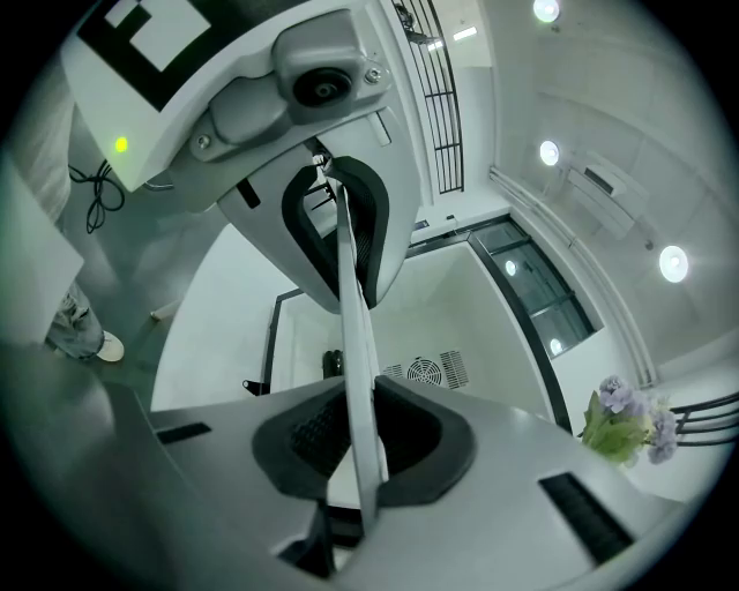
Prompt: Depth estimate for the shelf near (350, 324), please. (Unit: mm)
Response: around 79 millimeters

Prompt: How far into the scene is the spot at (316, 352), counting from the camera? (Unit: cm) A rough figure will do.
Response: around 43 centimeters

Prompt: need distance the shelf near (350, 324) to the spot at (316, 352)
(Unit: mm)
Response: around 400 millimeters

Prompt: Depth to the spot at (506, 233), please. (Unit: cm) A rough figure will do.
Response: around 346 centimeters

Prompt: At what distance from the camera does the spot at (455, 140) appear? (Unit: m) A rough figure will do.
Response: around 3.09 meters

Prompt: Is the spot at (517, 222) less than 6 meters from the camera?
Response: yes

